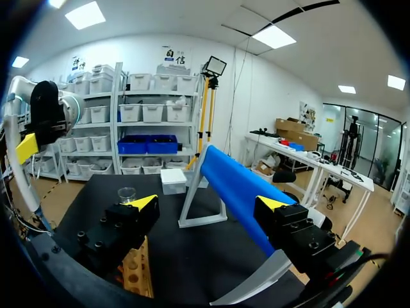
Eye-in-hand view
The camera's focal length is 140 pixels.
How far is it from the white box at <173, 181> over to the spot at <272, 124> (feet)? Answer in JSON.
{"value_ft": 10.3}

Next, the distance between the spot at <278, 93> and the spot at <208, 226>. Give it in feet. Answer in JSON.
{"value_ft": 11.5}

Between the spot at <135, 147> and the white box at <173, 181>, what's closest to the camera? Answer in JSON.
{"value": "white box at <173, 181>"}

